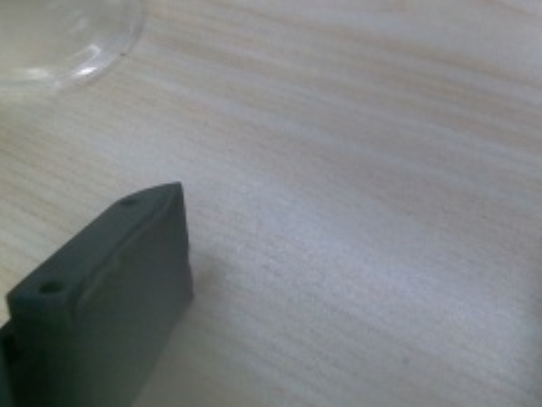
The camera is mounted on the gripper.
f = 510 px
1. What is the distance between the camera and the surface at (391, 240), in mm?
118 mm
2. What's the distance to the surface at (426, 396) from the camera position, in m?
0.10 m
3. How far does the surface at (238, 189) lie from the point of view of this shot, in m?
0.13 m
